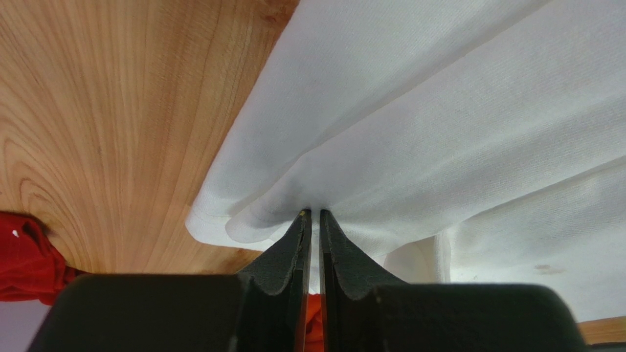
[request] Camera-to-red cloth @ (x=35, y=274) range? (Unit: millimetres)
[reply] 268mm
[request] Camera-to-white cloth @ (x=431, y=120) range? (Unit: millimetres)
[reply] 97mm
[request] Would lining up on the white cloth @ (x=431, y=120) mean heading right?
[reply] yes
[request] left or right of the gripper, the red cloth @ (x=35, y=274)?
[reply] left
